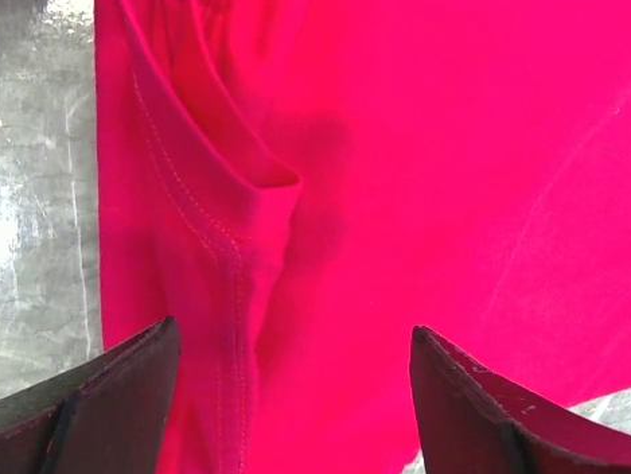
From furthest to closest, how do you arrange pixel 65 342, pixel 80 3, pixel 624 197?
1. pixel 624 197
2. pixel 65 342
3. pixel 80 3

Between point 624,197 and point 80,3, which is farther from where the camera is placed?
point 624,197

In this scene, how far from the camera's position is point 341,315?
9.49 inches

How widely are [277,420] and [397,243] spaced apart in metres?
0.100

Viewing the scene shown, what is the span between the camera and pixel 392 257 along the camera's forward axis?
243 mm

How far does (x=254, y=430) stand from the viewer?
0.240 meters

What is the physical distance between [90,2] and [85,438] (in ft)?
0.471

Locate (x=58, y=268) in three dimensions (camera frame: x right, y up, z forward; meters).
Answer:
(-0.094, -0.012, 0.192)

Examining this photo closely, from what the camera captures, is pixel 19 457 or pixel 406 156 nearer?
pixel 19 457

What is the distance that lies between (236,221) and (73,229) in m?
0.064

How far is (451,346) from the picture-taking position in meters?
0.121

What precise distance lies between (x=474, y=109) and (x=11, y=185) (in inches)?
7.39

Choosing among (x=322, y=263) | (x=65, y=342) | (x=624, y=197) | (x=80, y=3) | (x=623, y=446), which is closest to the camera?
(x=623, y=446)

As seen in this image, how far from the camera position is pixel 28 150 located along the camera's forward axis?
0.584 feet

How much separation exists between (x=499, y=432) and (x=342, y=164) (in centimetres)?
15.8

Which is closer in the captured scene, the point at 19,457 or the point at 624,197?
the point at 19,457

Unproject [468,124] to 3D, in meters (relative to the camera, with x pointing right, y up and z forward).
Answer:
(0.069, 0.050, 0.239)

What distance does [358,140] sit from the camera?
221mm

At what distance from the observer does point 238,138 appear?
7.15 inches

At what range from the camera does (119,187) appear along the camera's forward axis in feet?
0.619

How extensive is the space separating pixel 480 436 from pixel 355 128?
6.12 inches

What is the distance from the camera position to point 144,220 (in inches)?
7.62

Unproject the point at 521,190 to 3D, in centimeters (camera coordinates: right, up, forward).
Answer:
(10.2, 2.3, 26.2)
